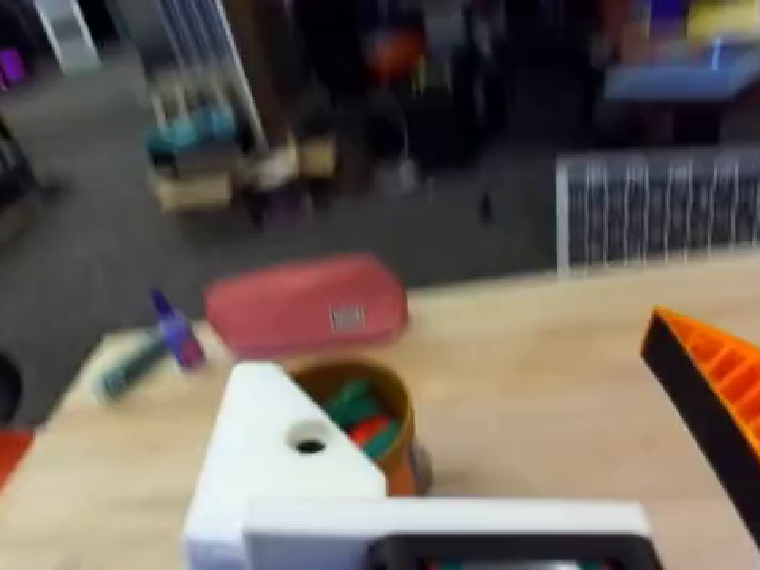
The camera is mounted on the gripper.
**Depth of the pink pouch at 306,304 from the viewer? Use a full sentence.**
The pink pouch at 306,304 lies at roughly 64.6 cm from the camera.

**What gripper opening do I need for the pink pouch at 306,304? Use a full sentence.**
To fit around the pink pouch at 306,304, the fingers should spread 10.5 cm.

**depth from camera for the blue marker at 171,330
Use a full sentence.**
The camera sees the blue marker at 171,330 at a depth of 68.0 cm.

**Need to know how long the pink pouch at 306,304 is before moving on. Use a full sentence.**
Lengthwise, the pink pouch at 306,304 comes in at around 23.3 cm.

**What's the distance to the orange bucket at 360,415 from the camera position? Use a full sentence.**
The picture puts the orange bucket at 360,415 at a depth of 47.6 cm.

